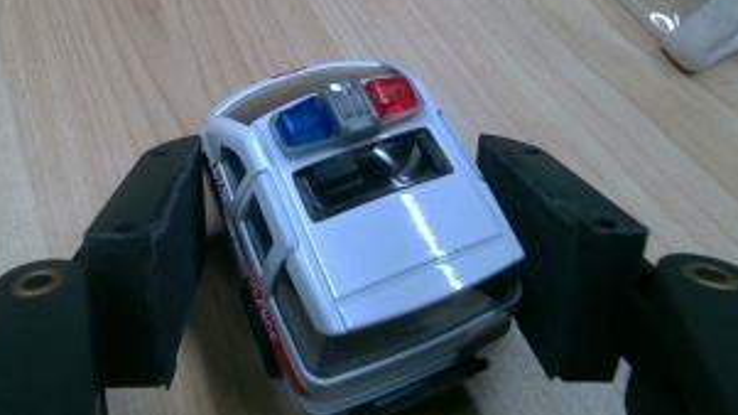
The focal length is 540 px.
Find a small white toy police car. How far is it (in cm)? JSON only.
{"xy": [373, 241], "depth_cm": 6.9}
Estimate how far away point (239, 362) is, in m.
0.10
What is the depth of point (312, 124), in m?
0.08
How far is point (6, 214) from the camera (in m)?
0.12
